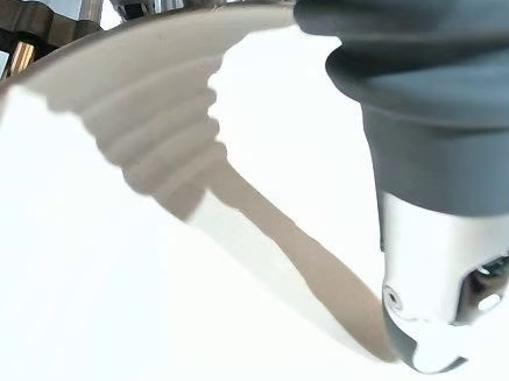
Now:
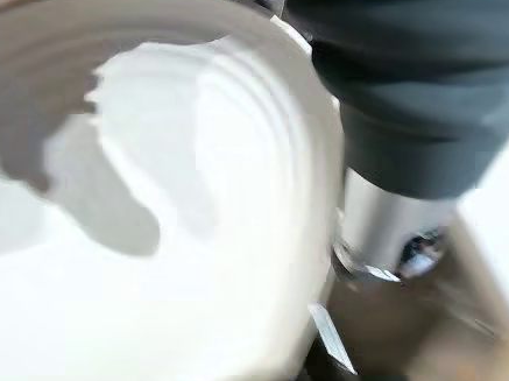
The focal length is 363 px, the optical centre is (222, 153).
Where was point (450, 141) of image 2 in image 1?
on the gripper
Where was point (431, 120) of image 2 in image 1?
on the gripper
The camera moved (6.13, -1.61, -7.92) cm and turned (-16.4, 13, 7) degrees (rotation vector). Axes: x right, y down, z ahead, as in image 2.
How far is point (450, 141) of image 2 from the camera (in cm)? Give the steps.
Same point in image 1: it moves with the camera, so can't triangulate
Depth by eye ≈ 7.3 cm
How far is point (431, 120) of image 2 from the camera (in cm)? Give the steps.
Same point in image 1: it moves with the camera, so can't triangulate
Depth by eye ≈ 6.6 cm
